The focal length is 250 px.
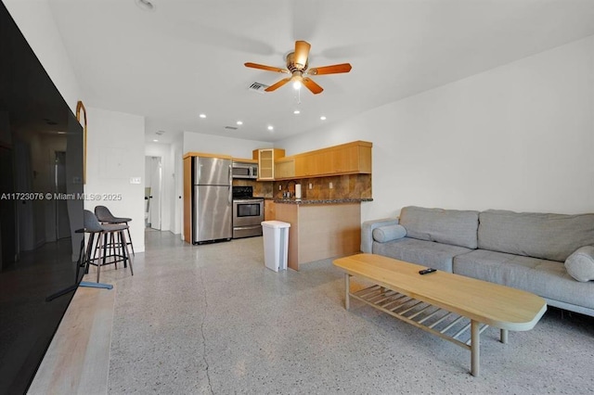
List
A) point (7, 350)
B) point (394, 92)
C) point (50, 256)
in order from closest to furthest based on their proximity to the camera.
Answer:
point (7, 350)
point (50, 256)
point (394, 92)

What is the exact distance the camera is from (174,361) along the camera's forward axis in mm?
1602

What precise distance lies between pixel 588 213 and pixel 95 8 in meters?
4.64

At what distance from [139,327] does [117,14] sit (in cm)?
254

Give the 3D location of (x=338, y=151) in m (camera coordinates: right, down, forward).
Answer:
(0.76, -0.85, 4.53)

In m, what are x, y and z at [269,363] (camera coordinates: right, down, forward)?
(-0.18, 1.07, 1.58)

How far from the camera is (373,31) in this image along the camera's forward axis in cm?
222

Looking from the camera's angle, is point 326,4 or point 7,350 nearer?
point 7,350

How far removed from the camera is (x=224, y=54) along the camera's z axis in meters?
2.54

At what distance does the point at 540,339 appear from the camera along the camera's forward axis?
1833 mm

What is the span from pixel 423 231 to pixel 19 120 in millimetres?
3592

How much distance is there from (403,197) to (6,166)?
408 cm

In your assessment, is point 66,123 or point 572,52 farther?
point 572,52

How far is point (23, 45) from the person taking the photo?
71 centimetres

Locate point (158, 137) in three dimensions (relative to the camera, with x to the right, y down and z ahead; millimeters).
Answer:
(-3533, -1524, 6250)

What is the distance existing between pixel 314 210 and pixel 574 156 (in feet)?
9.37

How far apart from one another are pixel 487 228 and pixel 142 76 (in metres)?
4.43

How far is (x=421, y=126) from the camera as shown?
12.0ft

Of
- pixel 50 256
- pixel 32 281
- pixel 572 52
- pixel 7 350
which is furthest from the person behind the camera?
pixel 572 52

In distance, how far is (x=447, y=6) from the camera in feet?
6.37

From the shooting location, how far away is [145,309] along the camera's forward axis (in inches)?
90.7

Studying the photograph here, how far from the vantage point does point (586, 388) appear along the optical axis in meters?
1.39

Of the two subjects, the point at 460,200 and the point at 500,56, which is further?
the point at 460,200
